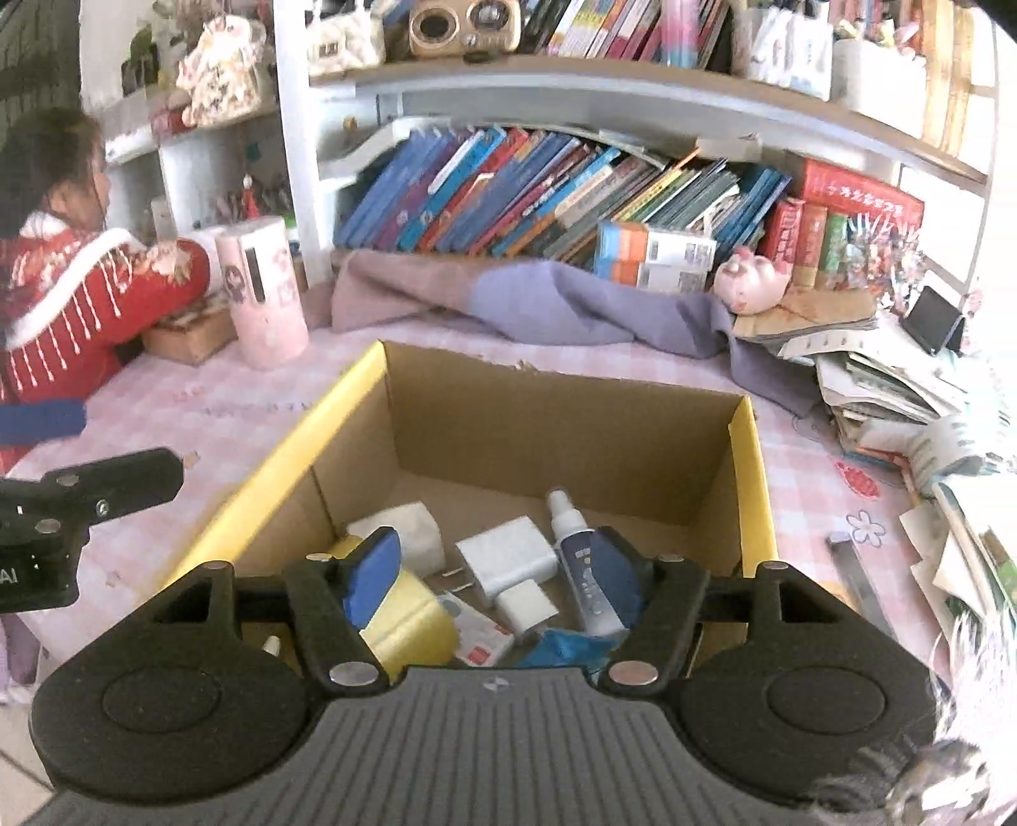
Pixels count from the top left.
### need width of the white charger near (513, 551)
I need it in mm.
51 millimeters.

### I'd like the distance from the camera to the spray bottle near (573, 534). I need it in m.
0.283 meters.

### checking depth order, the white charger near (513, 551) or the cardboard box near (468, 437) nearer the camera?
The white charger.

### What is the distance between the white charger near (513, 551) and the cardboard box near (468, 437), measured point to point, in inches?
3.5 inches.

